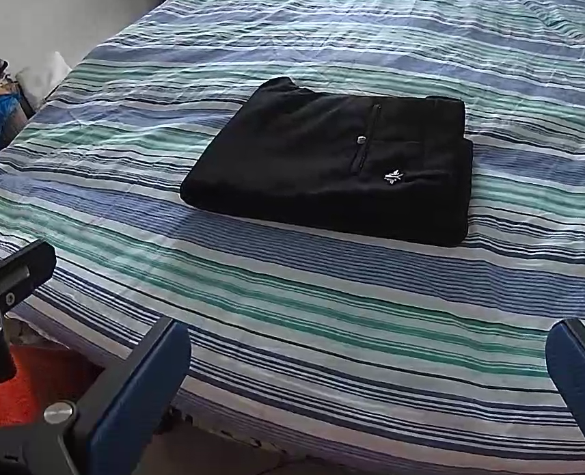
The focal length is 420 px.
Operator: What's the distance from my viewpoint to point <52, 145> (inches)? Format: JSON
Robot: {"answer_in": 26.7}
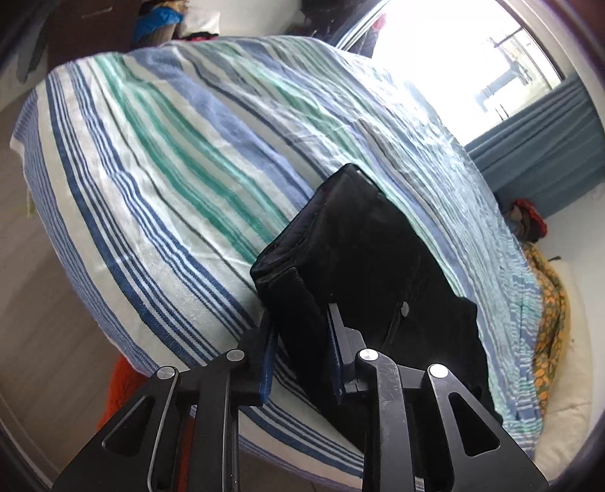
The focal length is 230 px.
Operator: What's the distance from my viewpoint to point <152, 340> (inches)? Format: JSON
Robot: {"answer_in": 3.4}
